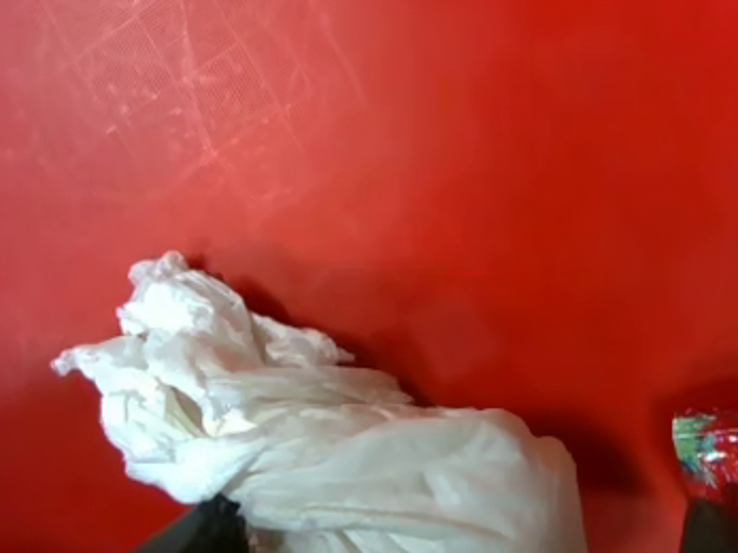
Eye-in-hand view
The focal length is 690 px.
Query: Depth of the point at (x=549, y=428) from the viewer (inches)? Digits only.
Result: 4.1
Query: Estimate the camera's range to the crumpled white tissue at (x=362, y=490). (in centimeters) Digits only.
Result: 9.0
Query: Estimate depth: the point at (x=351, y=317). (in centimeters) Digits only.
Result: 11.1
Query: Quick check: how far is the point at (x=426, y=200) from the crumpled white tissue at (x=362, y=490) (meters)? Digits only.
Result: 0.044
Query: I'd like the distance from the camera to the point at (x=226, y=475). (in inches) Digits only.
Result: 3.8
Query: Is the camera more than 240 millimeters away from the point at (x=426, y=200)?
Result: No
